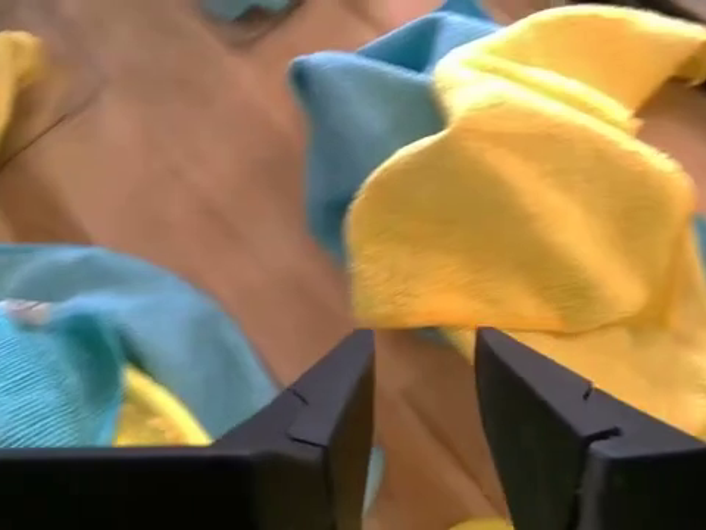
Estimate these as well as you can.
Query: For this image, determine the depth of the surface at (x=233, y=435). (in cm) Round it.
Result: 6 centimeters
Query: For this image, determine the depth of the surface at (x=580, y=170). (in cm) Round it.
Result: 18 centimeters
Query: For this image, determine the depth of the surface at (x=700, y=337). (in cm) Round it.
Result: 19 centimeters
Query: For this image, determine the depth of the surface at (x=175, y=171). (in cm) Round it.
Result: 31 centimeters
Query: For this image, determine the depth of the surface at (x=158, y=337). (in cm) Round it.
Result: 24 centimeters
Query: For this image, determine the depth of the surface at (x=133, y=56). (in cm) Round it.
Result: 36 centimeters
